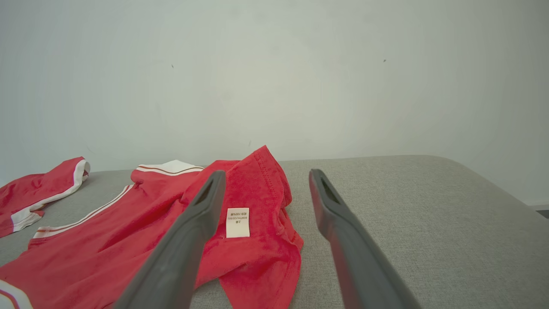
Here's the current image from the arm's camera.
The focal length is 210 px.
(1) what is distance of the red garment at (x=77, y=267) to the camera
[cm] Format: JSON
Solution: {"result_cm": 24.6}
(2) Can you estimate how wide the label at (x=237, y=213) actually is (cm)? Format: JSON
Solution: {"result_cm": 2.6}
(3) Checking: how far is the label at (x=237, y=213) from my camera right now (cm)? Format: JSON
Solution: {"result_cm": 23.6}
